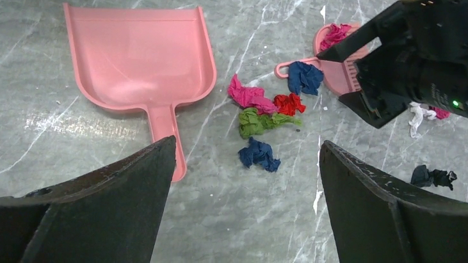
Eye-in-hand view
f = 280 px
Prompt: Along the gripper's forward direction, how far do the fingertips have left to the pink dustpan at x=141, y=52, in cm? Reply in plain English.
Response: Looks like 16.7 cm.

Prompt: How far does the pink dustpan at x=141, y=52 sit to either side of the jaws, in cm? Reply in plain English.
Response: That's 12.8 cm to the left.

